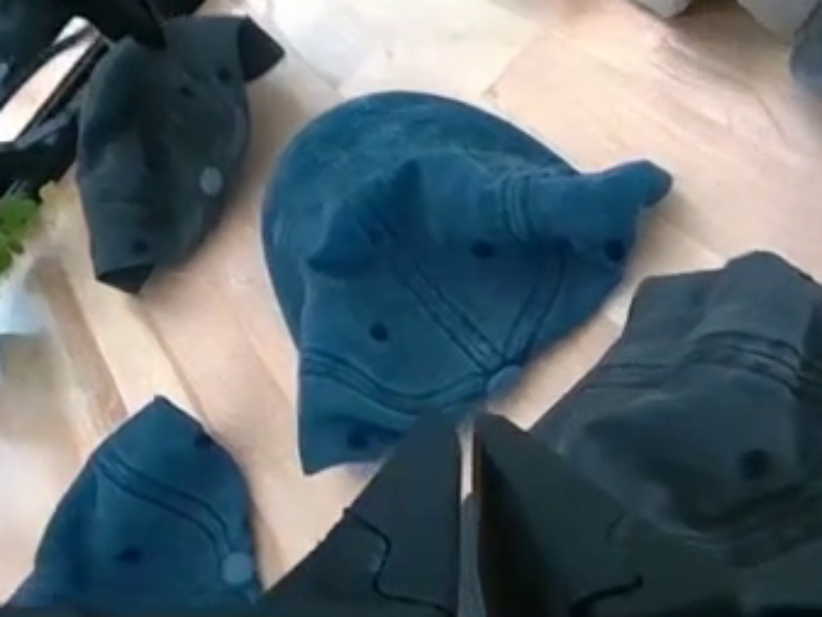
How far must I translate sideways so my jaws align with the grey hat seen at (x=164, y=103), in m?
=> Roughly 0.143 meters to the left for the grey hat seen at (x=164, y=103).
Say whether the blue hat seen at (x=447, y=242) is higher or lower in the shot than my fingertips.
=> The blue hat seen at (x=447, y=242) is higher in the shot.
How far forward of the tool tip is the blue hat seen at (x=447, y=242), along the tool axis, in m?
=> 0.252 meters along the approach axis.
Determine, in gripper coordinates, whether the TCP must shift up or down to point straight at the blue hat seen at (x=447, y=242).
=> In the gripper frame, the vertical direction toward the blue hat seen at (x=447, y=242) is down.
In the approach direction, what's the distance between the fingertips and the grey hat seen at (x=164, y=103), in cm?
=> 42.1 centimeters in the pointing direction.
